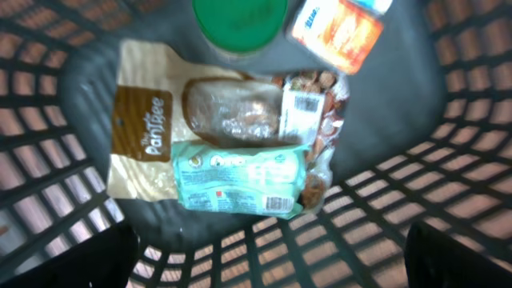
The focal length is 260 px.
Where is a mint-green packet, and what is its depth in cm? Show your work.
Location: (248, 181)
Edge pixels: (175, 178), (305, 182)
Size in pixels = √((305 − 175)² + (182 − 178)²) = 130 px
True size ≈ 12.2 cm
Distance = focal length × true size ÷ size in pixels = 260 × 12.2 ÷ 130 = 24.4 cm
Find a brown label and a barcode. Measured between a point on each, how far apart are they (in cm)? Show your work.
Brown label: pixel (142, 105), depth ≈ 24.3 cm
Barcode: pixel (306, 104), depth ≈ 24.8 cm
Difference across the image ≈ 15.5 cm
Depth difference = 24.8 − 24.3 = 0.5 cm
Distance = √(difference across the image² + depth difference²) = √(15.5² + 0.5²) = 15.5 cm
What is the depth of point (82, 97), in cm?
25.5
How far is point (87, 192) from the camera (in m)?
0.23
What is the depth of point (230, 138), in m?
0.25
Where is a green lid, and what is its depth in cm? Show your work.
Location: (241, 23)
Edge pixels: (200, 26), (281, 26)
Size in pixels = 281 − 200 = 81 px
True size ≈ 5.6 cm
Distance = focal length × true size ÷ size in pixels = 260 × 5.6 ÷ 81 = 18.0 cm
